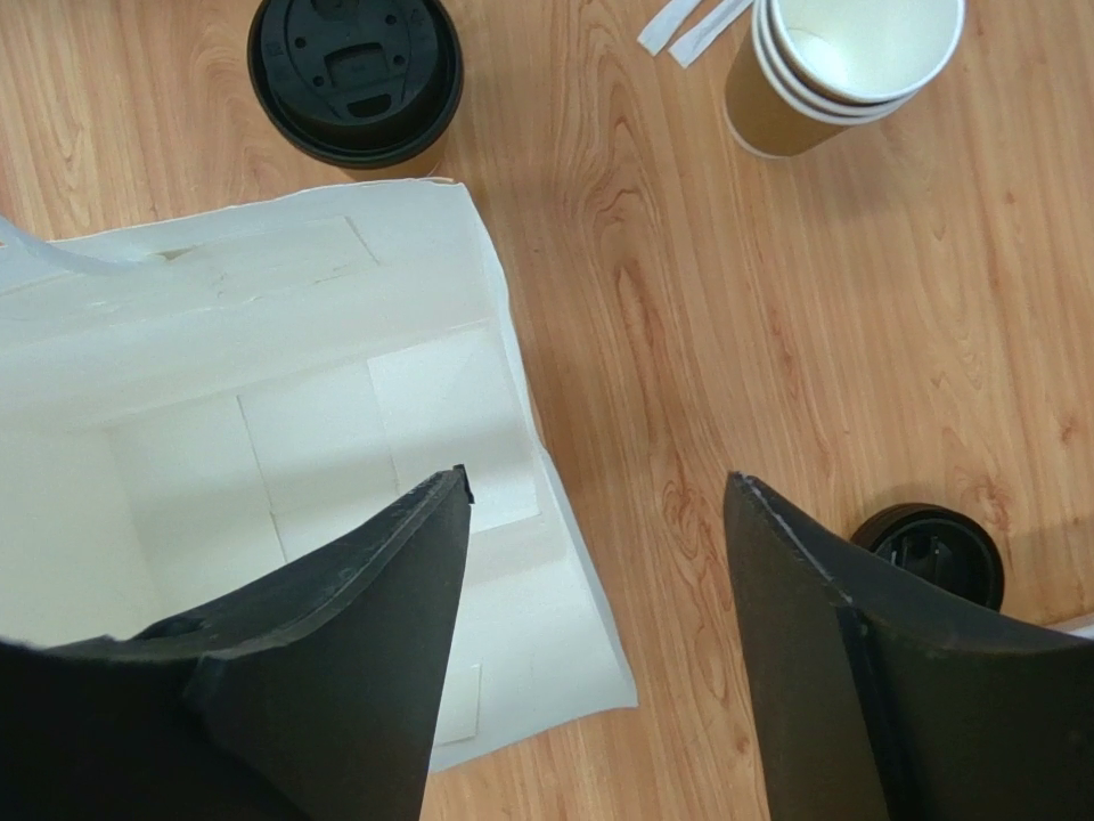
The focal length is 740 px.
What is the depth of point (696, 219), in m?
0.425
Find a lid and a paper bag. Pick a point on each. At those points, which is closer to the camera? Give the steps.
Lid: pixel (356, 66), depth ≈ 30.5 cm
Paper bag: pixel (157, 420), depth ≈ 38.8 cm
Compare the depths: 30.5 < 38.8
Closer to the camera: lid
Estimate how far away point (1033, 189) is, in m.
0.453
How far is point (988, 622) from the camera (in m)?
0.076
